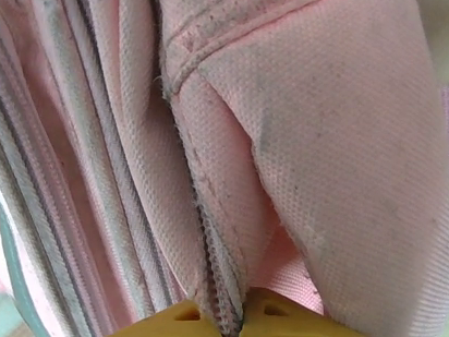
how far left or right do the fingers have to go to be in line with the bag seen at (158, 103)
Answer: From here, 1.4 cm left.
